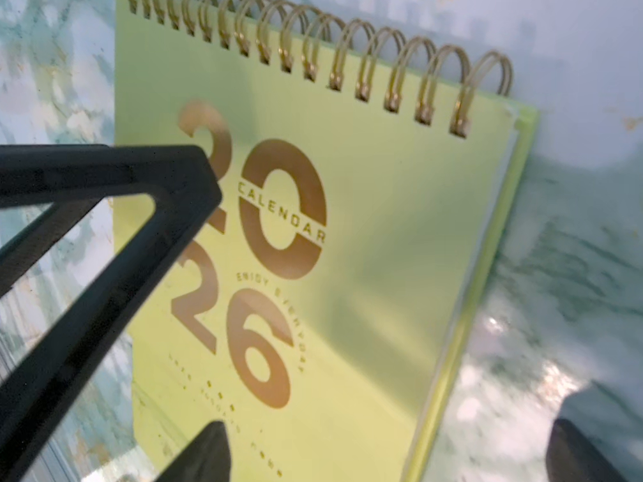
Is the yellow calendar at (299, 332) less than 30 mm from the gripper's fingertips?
no

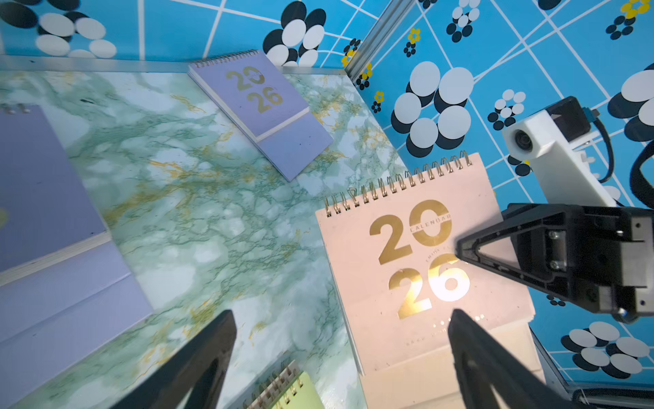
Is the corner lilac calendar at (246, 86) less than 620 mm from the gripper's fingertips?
yes

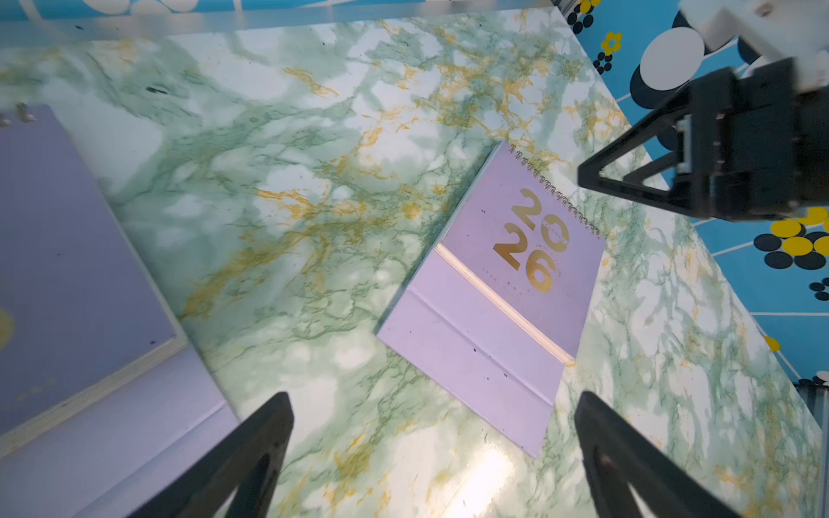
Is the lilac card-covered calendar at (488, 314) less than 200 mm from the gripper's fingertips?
yes

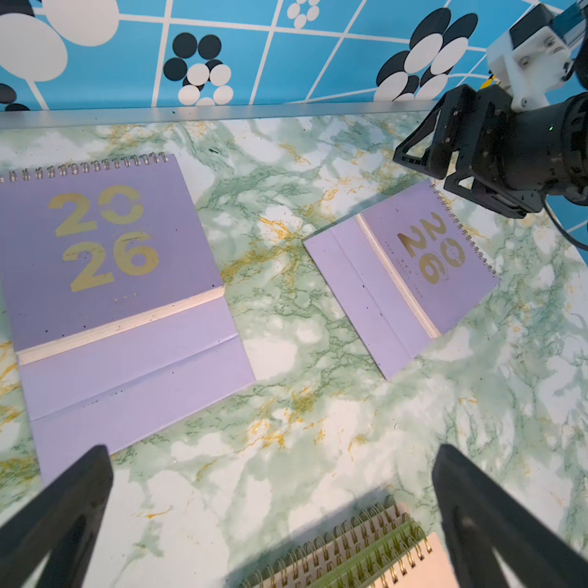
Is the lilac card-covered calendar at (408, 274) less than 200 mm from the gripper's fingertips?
no

